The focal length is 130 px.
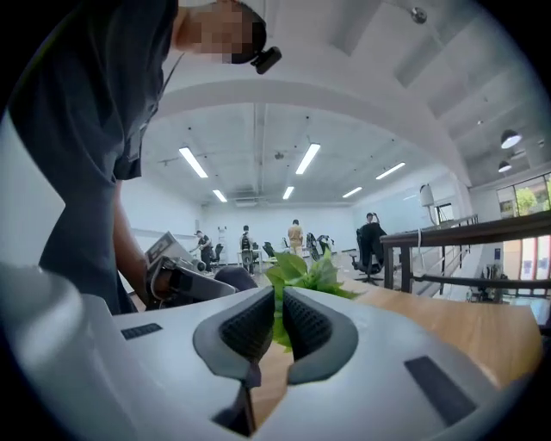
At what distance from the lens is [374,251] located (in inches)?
70.67

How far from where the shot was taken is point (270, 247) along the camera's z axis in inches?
159.29

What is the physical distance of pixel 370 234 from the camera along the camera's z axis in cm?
181.9

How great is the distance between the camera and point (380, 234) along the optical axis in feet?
5.761
